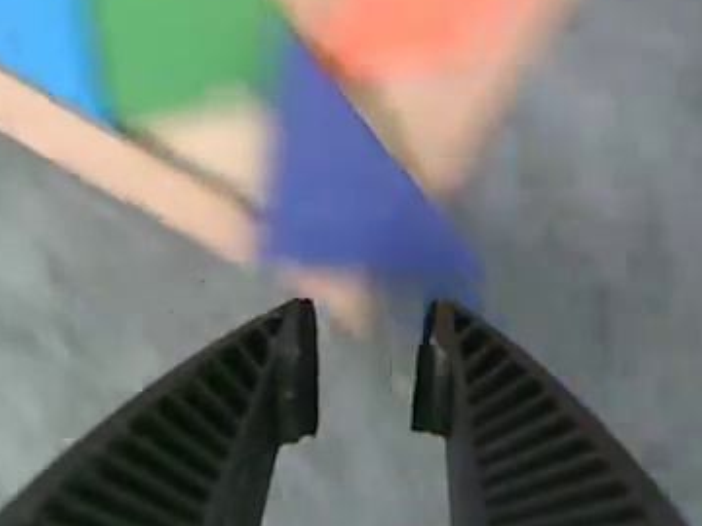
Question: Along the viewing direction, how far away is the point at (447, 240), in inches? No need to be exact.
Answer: around 7 in

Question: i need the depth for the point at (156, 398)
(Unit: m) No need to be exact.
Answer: around 0.10 m

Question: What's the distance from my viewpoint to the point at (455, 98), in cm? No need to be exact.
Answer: around 18 cm

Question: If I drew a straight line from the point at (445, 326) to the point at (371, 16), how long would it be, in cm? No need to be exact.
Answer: around 8 cm

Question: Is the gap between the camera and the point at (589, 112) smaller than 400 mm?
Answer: yes

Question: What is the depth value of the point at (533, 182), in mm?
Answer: around 190 mm

